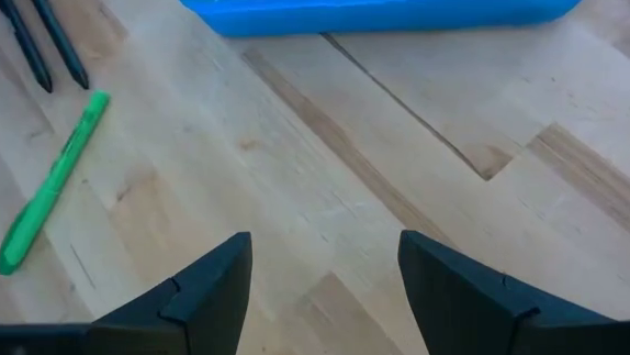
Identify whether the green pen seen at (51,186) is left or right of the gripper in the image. Left.
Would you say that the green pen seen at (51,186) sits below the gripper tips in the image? No.
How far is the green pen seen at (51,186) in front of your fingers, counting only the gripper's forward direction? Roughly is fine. About 5 inches.
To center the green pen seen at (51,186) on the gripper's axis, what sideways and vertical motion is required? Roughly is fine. Left: 7 inches; down: 1 inch.
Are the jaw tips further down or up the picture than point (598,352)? In the picture, the jaw tips appear further up.
